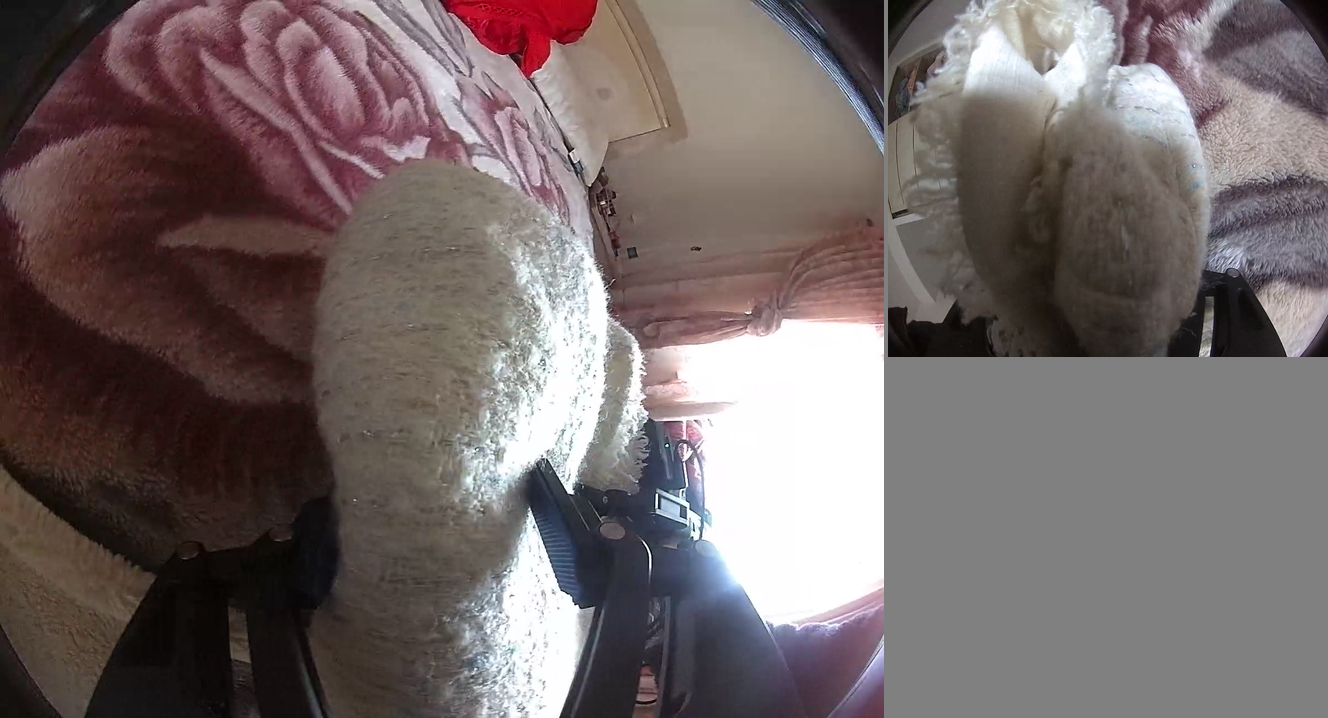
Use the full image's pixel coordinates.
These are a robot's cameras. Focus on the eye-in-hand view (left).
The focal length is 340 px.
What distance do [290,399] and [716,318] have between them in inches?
66.83

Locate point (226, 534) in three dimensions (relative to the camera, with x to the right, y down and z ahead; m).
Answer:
(-0.084, 0.062, 0.099)

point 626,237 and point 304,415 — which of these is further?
point 626,237

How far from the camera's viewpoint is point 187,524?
0.087m

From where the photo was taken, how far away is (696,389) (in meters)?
1.155

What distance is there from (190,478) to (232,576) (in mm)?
51

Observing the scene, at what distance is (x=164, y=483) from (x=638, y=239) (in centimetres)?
207.7

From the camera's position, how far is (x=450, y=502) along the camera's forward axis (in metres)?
0.089

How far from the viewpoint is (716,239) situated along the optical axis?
4.729 ft

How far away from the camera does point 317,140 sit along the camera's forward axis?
15.2 centimetres

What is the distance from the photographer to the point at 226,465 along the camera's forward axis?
0.344ft

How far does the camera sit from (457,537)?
9.1 centimetres

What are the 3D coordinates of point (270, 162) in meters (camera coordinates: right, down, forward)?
(-0.086, -0.106, 0.127)

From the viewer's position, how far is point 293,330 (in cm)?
13.8

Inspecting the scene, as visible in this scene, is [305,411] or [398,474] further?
[305,411]

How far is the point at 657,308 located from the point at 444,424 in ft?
5.600

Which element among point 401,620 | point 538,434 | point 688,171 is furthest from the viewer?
point 688,171

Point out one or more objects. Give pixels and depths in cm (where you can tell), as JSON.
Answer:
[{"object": "fuzzy cream-white garment", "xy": [454, 386], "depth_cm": 9.2}, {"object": "rose-patterned blanket", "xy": [193, 249], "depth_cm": 9.8}, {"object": "bright window", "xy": [800, 470]}, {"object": "red garment", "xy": [525, 21]}, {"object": "tied pink curtain", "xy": [774, 309]}]
